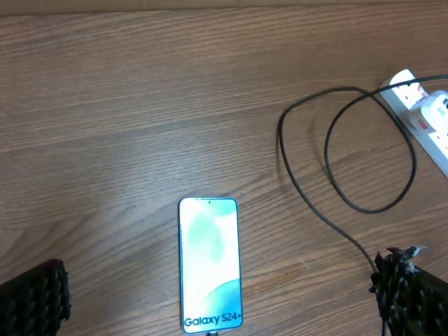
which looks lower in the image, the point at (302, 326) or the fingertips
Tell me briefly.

The point at (302, 326) is lower in the image.

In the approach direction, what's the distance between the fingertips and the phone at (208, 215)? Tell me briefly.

It's 24.5 cm.

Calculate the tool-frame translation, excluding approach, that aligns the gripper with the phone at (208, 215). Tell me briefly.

Go 0.7 cm left and 14.8 cm down.

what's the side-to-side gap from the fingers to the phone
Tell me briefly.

Approximately 0.7 cm left.

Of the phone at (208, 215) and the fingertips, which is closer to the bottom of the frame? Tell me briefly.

The fingertips are closer to the bottom edge than the phone at (208, 215).

